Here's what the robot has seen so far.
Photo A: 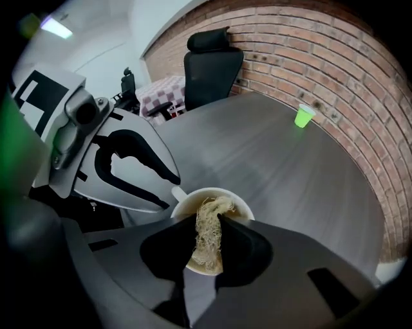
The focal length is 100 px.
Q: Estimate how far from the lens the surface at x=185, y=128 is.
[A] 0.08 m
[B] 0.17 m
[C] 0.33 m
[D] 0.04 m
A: C
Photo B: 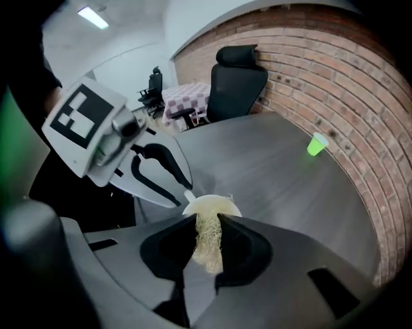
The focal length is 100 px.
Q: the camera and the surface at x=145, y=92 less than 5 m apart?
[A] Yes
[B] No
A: A
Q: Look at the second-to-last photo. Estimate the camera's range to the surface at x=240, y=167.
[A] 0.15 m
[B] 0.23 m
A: B
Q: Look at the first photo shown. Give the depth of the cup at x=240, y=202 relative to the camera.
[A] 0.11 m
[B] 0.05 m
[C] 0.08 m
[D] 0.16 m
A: A
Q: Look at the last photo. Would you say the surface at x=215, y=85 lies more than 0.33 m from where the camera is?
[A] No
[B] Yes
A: B
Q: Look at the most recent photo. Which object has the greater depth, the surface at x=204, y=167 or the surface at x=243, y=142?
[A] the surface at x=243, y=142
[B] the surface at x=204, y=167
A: A
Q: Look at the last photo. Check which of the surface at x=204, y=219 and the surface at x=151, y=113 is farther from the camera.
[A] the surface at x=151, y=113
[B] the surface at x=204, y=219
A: A
